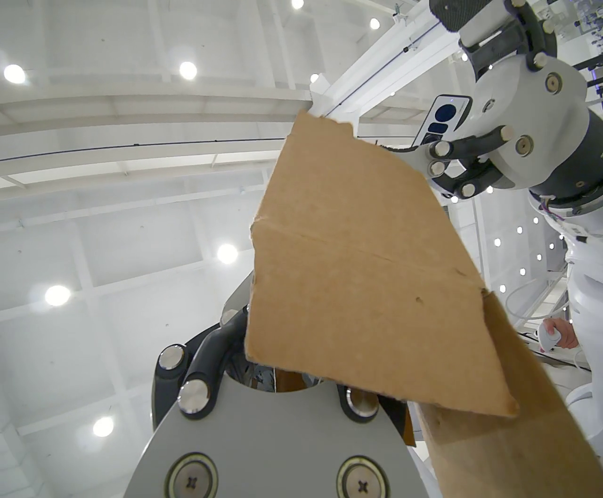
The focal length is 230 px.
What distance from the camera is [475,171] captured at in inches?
5.11

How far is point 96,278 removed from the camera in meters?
2.911

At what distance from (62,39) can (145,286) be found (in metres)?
3.284

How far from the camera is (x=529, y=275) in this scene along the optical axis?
4.569 m

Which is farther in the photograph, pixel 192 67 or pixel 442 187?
pixel 192 67

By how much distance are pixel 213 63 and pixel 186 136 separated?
3.594 ft

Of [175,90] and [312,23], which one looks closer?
[175,90]

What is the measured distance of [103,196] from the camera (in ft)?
9.982

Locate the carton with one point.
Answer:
[358,283]

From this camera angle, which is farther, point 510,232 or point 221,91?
point 510,232

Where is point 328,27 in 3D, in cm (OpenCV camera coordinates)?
(66.4, -339.4, 347.9)

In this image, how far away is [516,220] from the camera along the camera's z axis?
4520 mm

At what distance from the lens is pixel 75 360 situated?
2837mm

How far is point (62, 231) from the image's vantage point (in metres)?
3.030

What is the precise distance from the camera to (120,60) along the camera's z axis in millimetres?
2701

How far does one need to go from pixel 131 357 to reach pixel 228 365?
3.774m

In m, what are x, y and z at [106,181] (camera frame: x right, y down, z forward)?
(-2.504, -0.791, 3.114)

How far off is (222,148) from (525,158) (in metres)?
3.028
